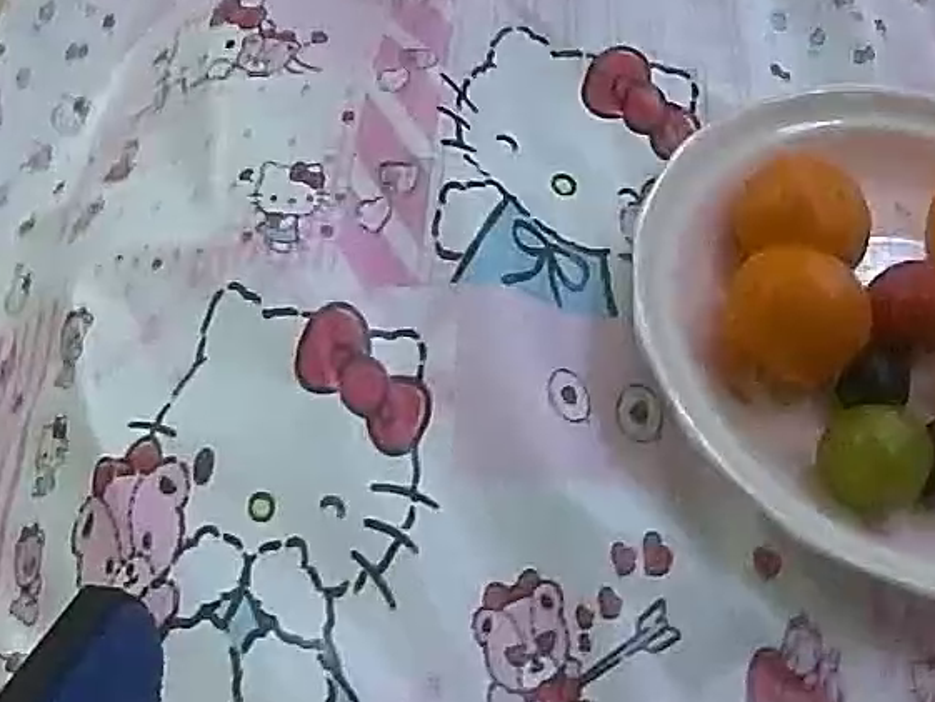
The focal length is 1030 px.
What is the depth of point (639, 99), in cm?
36.7
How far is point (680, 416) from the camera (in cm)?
27.2
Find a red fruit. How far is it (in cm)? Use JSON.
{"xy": [924, 312], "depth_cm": 29.4}
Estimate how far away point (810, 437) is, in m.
0.292
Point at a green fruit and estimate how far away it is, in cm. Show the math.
Location: (877, 447)
Opposite edges: (815, 461), (932, 461)
Size in the image = 932 - 815 = 117 px
Physical size ~ 3.2 cm
Distance = focal length * physical size / size in the image = 1030 * 3.2 / 117 = 28.2 cm
